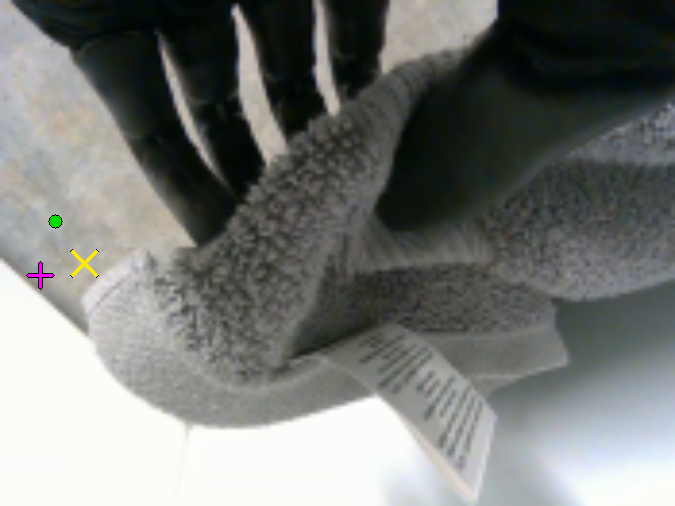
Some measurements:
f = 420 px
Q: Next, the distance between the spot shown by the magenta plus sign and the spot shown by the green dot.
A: 3 inches
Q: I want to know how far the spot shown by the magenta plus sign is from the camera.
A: 21 inches
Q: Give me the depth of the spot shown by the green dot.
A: 21 inches
